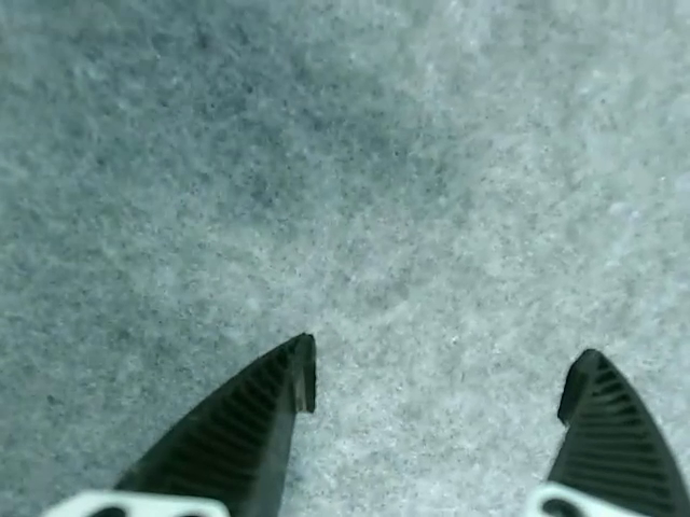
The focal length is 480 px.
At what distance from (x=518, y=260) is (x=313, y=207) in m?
0.074

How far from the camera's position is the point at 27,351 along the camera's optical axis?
159 mm

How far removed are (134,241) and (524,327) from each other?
0.137 m

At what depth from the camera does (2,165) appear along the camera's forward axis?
0.149 meters

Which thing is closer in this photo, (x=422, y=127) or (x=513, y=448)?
(x=422, y=127)

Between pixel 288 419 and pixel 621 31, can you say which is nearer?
pixel 288 419

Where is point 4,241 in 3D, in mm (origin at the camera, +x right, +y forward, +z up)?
(-111, 153, 6)

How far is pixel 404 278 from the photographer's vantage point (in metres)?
0.168

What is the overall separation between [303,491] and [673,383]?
146mm

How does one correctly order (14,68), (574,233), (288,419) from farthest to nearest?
1. (574,233)
2. (14,68)
3. (288,419)

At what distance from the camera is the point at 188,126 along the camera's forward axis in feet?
0.503

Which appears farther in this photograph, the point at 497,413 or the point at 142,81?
the point at 497,413

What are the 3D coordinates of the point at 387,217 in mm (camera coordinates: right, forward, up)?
(10, 164, 14)

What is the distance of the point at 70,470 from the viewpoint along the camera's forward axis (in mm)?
166

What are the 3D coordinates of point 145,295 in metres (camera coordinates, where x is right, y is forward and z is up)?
(-0.070, 0.160, -0.012)

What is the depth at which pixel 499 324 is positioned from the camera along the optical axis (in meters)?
0.175

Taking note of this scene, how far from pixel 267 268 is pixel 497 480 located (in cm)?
11.8

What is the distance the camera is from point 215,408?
0.316 ft

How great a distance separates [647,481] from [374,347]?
0.101m

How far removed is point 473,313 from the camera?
0.567ft

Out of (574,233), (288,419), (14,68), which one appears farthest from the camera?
(574,233)

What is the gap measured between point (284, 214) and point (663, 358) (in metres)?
0.152

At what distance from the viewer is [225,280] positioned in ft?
0.532
